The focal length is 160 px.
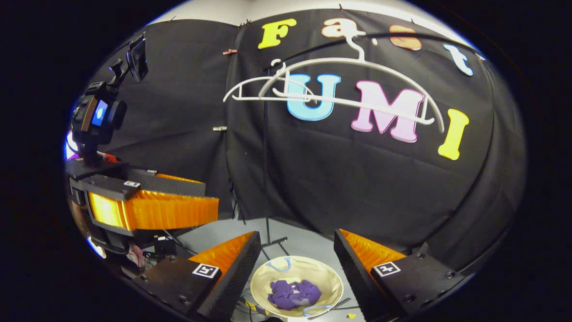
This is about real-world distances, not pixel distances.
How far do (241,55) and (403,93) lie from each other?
102.6 centimetres

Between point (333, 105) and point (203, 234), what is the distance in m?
1.42

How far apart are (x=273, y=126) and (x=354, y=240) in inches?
33.48

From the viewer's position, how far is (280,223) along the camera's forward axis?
1.17m

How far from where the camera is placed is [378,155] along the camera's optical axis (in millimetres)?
651

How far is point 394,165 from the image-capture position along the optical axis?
61.8 cm

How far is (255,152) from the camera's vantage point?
1036 millimetres

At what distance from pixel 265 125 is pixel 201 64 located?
747mm

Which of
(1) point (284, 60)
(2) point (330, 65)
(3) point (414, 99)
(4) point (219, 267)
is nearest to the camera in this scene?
(4) point (219, 267)

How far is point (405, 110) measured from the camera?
0.51 m

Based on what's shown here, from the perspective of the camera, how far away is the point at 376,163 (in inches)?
26.36

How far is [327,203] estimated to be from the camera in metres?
0.90

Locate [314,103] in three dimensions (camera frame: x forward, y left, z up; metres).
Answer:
(0.728, -0.142, 0.334)

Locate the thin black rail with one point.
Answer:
[411, 35]

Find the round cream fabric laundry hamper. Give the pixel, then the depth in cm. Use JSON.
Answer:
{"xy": [324, 272], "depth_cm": 47.5}

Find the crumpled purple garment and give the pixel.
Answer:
[295, 294]

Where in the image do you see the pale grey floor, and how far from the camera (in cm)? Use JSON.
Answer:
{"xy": [304, 242], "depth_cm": 100.2}

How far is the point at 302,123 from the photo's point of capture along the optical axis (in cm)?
79.9

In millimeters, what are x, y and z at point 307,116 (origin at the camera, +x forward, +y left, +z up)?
(772, -112, 262)

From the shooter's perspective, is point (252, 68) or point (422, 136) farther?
point (252, 68)

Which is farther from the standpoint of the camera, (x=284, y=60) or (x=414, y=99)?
(x=414, y=99)
